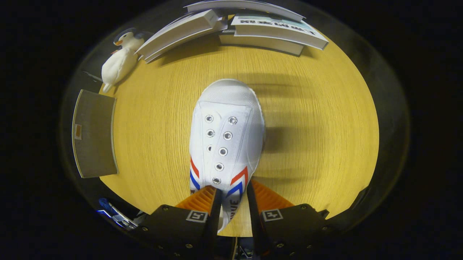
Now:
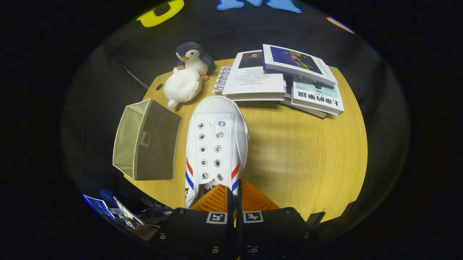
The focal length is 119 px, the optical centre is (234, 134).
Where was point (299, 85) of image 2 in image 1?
[243, 17]
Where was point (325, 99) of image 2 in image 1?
[290, 26]
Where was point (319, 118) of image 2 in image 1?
[292, 56]
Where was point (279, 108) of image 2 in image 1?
[221, 49]
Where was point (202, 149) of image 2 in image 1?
moved
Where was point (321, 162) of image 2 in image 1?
[312, 124]
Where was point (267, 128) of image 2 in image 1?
[197, 76]
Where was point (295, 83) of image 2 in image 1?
[237, 16]
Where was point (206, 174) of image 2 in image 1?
moved
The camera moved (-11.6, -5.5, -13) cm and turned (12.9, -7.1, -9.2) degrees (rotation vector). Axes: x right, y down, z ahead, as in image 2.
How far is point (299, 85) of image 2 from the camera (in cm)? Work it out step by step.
Same point in image 1: (243, 17)
Lens distortion: too large to triangulate
Estimated depth: about 27.9 cm
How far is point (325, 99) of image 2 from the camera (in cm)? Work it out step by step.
Same point in image 1: (290, 26)
Lens distortion: too large to triangulate
Estimated depth: about 24.5 cm
